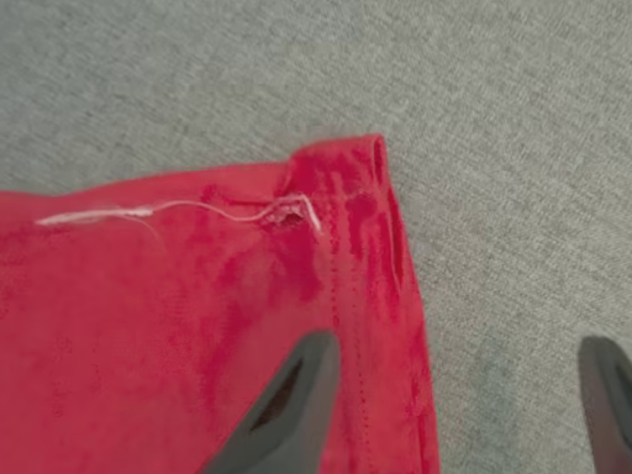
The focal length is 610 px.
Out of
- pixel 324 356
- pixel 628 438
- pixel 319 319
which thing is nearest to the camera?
pixel 628 438

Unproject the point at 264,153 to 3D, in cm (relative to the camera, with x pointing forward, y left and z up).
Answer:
(16.8, 1.3, 2.1)

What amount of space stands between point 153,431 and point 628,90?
158mm

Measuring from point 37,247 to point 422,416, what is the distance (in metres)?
0.11

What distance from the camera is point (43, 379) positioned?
0.16m

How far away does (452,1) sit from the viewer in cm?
17.0

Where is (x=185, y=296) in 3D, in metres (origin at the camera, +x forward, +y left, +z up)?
(0.163, 0.032, -0.016)

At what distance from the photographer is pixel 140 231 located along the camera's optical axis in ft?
0.55

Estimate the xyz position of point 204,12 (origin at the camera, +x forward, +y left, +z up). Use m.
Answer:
(0.174, 0.028, 0.058)

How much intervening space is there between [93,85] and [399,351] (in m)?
0.10

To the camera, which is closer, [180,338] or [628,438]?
[628,438]

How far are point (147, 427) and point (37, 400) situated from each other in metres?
0.03

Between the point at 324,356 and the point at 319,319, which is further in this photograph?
the point at 319,319

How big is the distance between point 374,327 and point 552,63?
0.293ft

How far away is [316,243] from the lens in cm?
15.9

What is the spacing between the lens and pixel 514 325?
15.8cm

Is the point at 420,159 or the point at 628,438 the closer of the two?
the point at 628,438

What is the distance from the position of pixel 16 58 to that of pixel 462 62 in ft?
0.38

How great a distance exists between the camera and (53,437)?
16.2 centimetres

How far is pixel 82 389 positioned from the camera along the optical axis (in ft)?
0.53

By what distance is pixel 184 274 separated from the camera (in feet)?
0.54

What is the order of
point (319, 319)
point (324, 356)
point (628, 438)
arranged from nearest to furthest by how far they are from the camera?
point (628, 438) < point (324, 356) < point (319, 319)

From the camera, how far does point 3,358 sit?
0.17 m
